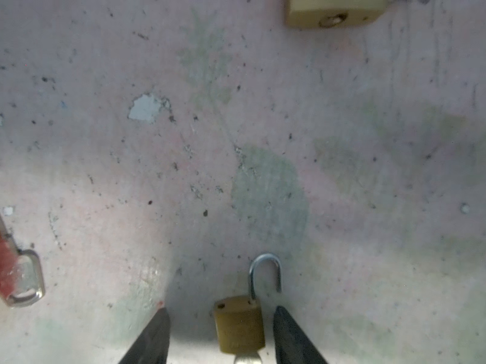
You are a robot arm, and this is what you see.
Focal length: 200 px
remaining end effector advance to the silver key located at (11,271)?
0.9 cm
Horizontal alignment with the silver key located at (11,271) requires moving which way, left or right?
left
